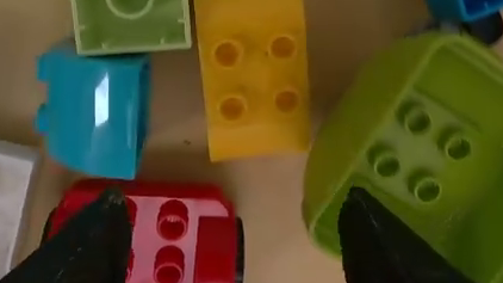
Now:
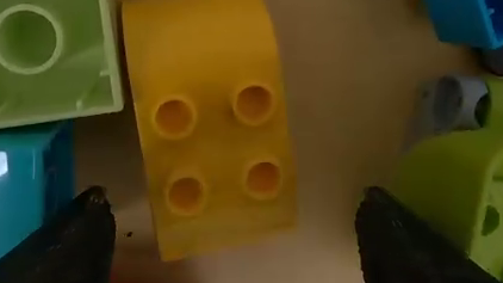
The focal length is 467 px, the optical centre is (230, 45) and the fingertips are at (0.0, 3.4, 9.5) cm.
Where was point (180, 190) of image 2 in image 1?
[228, 106]
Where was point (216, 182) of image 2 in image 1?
[253, 102]
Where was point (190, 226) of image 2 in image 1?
[233, 133]
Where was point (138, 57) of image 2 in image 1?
[204, 11]
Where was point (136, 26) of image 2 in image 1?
out of view
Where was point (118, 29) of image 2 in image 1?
out of view
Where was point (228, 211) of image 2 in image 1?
[261, 124]
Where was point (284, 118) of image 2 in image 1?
[303, 61]
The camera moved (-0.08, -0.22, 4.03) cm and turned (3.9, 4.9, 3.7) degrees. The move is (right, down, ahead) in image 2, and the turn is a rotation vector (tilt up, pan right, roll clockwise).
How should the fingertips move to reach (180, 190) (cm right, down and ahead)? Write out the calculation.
Same point in image 1: (228, 106)
Lens distortion: small
Without the rotation = (228, 106) rotated by (-3.9, -4.9, -3.7) degrees = (193, 140)
Disparity in y = 140 − 190 = -50 px
Pixels from centre = 140 − 45 = 95 px
Depth = (focal length × move down − pixels from centre × move ahead) ÷ disparity = (467 × (-0.22) − 95 × 4.03) ÷ (-50) = (-102.74 − 382.85) ÷ (-50) = -485.59 ÷ (-50) = 9.7 cm
Right of the camera = (x − centre x) × depth ÷ focal length = (180 − 230) × 9.7 ÷ 467 = -1.0 cm
Down from the camera = (y − centre y) × depth ÷ focal length = (190 − 45) × 9.7 ÷ 467 = 3.0 cm
Offset = (right, down, depth) − fingertips = (-1.0, 3.0, 9.7) − (0.0, 3.4, 9.5) = (-1.0, -0.4, 0.2) cm
Would closing now pinch that exact spot? yes
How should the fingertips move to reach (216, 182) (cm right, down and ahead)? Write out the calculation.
Same point in image 1: (253, 102)
Lens distortion: small
Without the rotation = (253, 102) rotated by (-3.9, -4.9, -3.7) degrees = (218, 134)
Disparity in y = 134 − 182 = -48 px
Pixels from centre = 134 − 45 = 89 px
Depth = (focal length × move down − pixels from centre × move ahead) ÷ disparity = (467 × (-0.22) − 89 × 4.03) ÷ (-48) = (-102.74 − 358.67) ÷ (-48) = -461.41 ÷ (-48) = 9.6 cm
Right of the camera = (x − centre x) × depth ÷ focal length = (216 − 230) × 9.6 ÷ 467 = -0.3 cm
Down from the camera = (y − centre y) × depth ÷ focal length = (182 − 45) × 9.6 ÷ 467 = 2.8 cm
Offset = (right, down, depth) − fingertips = (-0.3, 2.8, 9.6) − (0.0, 3.4, 9.5) = (-0.3, -0.6, 0.1) cm
Would closing now pinch that exact spot? yes
